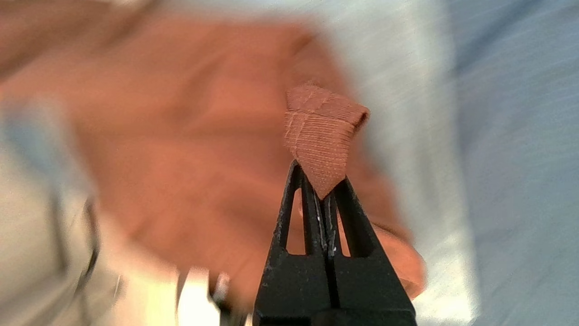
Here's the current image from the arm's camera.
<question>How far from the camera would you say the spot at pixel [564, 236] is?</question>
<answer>around 19.8 cm</answer>
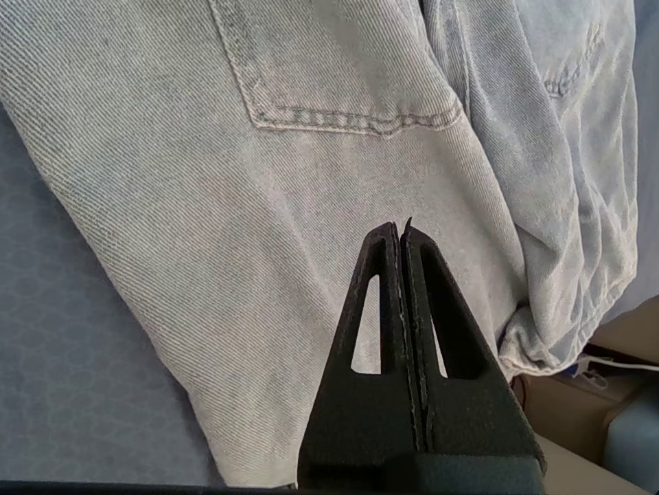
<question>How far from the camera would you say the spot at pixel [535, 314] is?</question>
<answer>around 32.7 cm</answer>
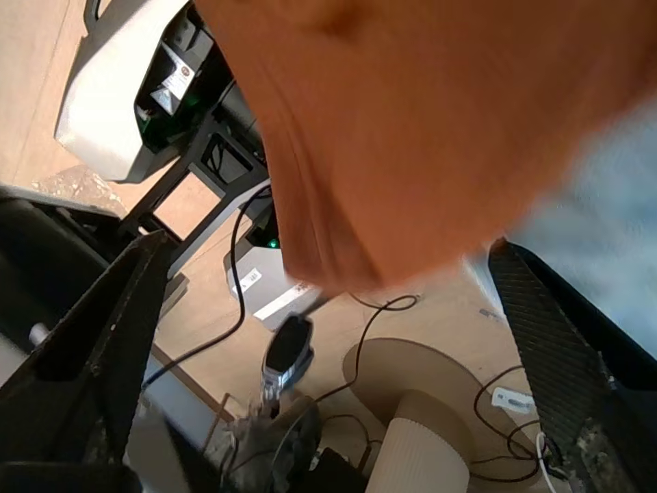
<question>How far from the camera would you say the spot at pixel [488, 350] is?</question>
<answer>around 100.5 cm</answer>
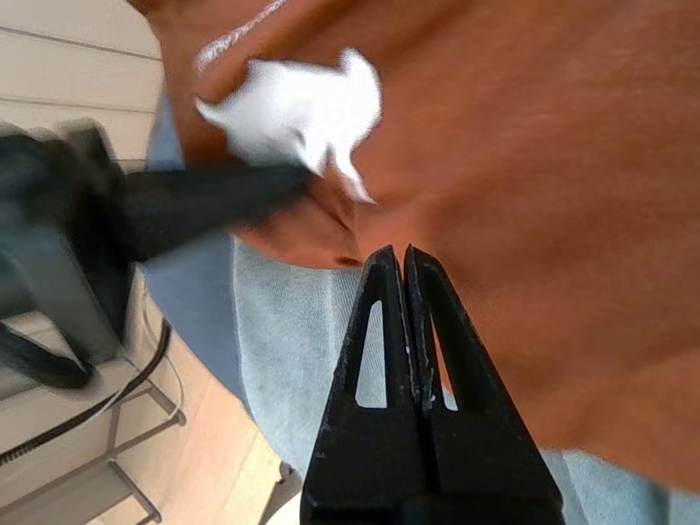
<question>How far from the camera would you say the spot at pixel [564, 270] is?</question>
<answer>around 13.5 cm</answer>
